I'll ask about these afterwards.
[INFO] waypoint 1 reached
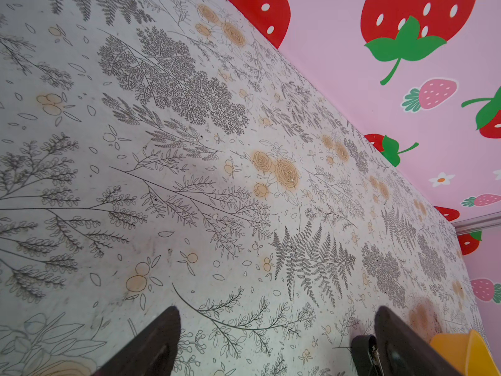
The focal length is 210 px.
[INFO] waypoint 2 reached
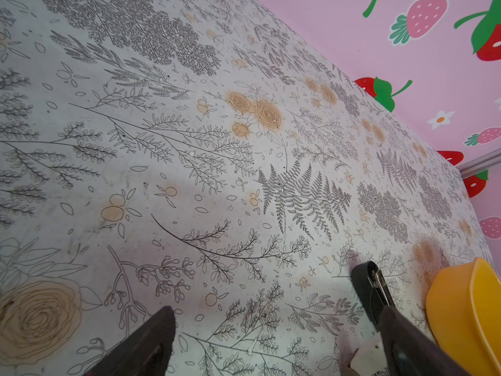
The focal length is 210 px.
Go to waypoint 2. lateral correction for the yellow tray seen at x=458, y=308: 24 centimetres right.
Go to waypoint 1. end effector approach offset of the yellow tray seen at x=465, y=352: 12 centimetres.
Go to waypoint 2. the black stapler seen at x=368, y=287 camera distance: 24 centimetres.
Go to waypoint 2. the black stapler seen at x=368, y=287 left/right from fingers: 10 centimetres right.
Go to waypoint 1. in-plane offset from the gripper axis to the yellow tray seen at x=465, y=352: 28 centimetres right, then 24 centimetres down.
